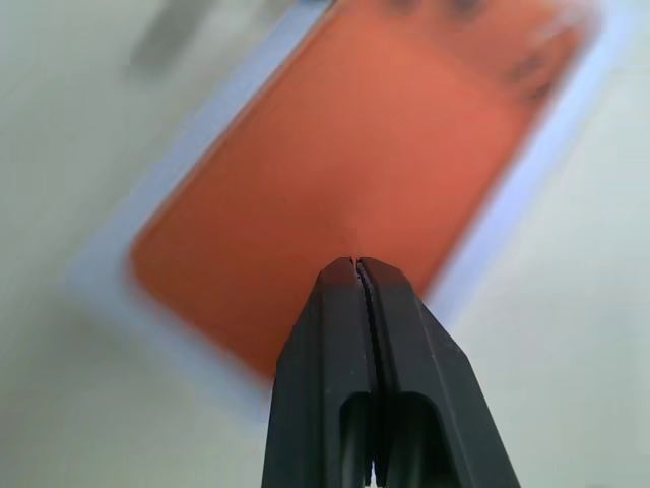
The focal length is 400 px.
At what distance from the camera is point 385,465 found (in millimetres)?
63

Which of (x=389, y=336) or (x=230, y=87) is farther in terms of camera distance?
(x=230, y=87)

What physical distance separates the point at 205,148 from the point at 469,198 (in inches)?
2.89

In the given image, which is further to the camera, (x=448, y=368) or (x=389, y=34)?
(x=389, y=34)

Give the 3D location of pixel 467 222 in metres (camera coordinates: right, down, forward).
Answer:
(0.040, -0.006, 0.108)

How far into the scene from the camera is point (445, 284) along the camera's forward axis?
0.10 m

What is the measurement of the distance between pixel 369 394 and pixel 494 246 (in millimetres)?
66

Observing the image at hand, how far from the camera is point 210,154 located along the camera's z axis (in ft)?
0.35

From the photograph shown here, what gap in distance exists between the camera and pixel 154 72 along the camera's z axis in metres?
0.12

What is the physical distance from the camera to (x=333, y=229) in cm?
10.3

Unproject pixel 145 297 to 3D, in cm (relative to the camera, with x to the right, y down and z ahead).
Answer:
(-4.1, 1.3, 9.3)

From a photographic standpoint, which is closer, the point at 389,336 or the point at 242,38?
the point at 389,336

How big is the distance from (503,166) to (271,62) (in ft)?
0.24

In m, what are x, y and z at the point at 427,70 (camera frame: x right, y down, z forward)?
(0.031, -0.050, 0.116)

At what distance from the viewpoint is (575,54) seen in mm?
119

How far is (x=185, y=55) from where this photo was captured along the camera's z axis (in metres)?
0.12

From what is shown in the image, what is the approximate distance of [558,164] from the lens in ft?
0.37

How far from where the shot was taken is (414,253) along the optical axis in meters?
0.10

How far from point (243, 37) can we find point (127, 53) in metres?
0.04

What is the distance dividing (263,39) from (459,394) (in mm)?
110

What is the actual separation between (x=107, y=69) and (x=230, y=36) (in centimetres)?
3.9
